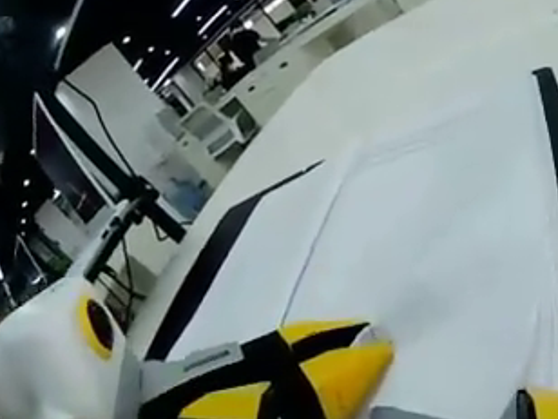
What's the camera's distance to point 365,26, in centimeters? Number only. 331.5
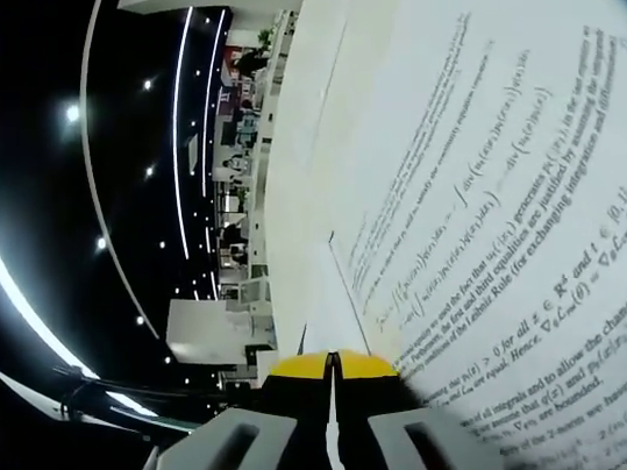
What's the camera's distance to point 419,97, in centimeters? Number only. 7.4
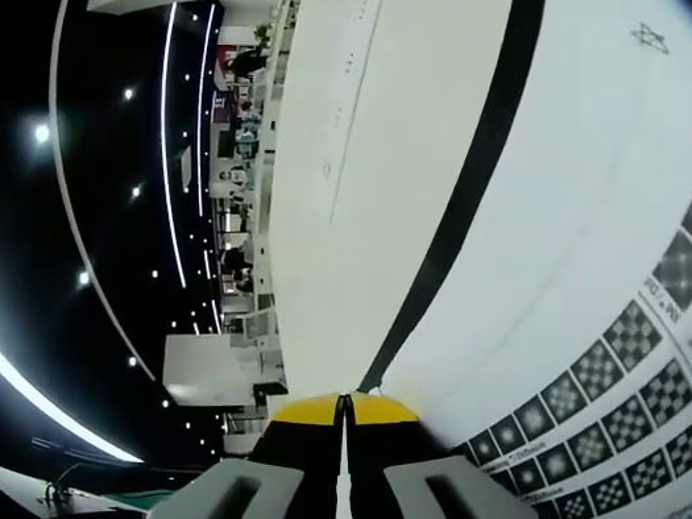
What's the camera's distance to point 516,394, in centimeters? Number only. 4.8
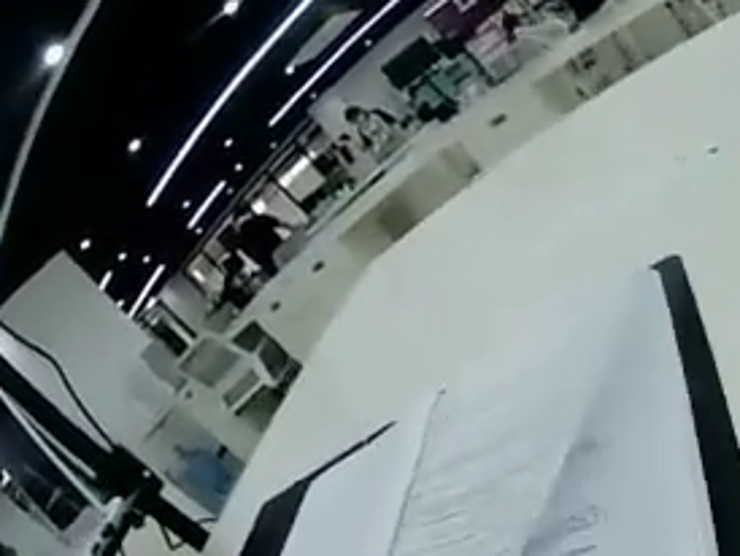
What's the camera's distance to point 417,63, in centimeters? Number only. 569.6
